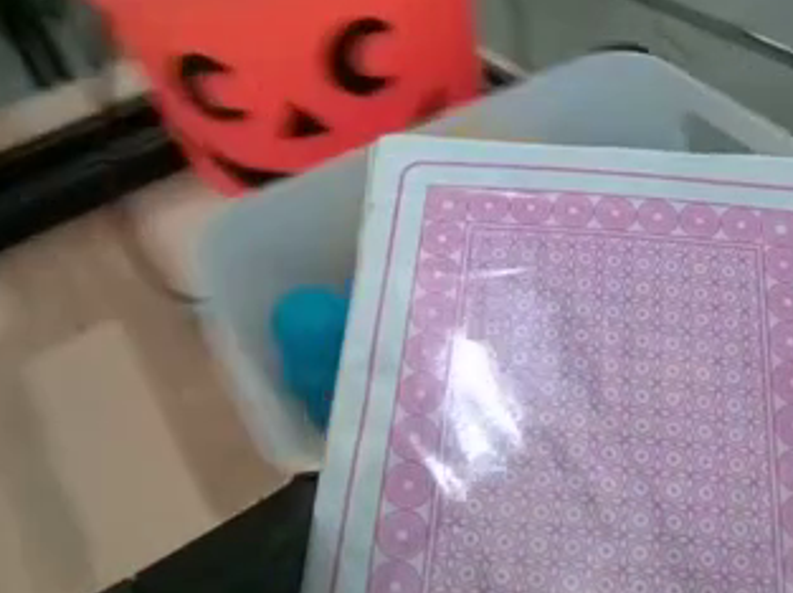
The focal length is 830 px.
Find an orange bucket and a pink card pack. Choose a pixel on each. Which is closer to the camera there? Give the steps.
Orange bucket: pixel (279, 29), depth ~ 32.1 cm
Pink card pack: pixel (611, 485), depth ~ 9.2 cm
Depths: 9.2 < 32.1
Closer: pink card pack
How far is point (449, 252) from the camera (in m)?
0.103
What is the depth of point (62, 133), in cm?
49.5
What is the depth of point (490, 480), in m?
0.092
